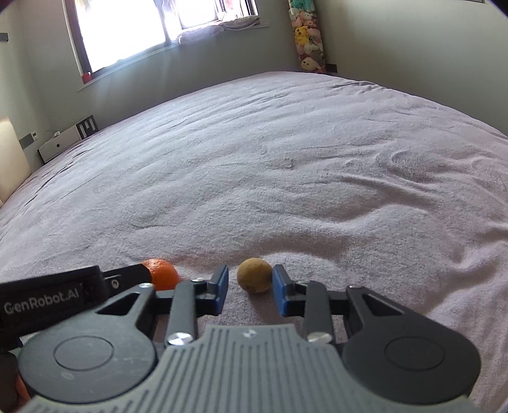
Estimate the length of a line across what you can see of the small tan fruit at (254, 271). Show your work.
True span: about 2.7 cm
Opposite edges: (254, 257), (254, 294)
Span in pixels = 294 - 257 = 37 px
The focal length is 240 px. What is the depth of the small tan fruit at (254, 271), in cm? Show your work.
Distance from the camera = focal length * true span / span in pixels = 240 * 2.7 / 37 = 17.5 cm
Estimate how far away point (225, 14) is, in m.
2.150
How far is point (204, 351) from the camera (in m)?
0.051
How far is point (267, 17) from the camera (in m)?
1.658
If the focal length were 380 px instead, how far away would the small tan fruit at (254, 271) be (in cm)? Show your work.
Distance from the camera = focal length * true span / span in pixels = 380 * 2.7 / 37 = 27.7 cm
